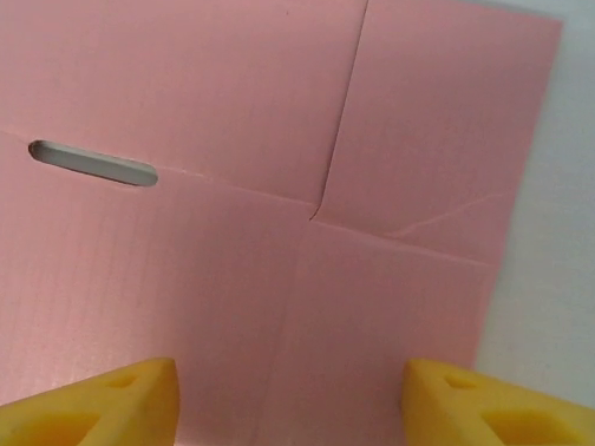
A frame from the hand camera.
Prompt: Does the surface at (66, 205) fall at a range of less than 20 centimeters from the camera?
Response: Yes.

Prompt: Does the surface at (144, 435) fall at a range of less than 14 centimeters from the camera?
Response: Yes.

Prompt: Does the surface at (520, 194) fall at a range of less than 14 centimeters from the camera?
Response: Yes.

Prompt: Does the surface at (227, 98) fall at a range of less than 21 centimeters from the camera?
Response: Yes.

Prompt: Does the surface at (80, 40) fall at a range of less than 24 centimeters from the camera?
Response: Yes.

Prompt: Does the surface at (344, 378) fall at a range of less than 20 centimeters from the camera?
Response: Yes.

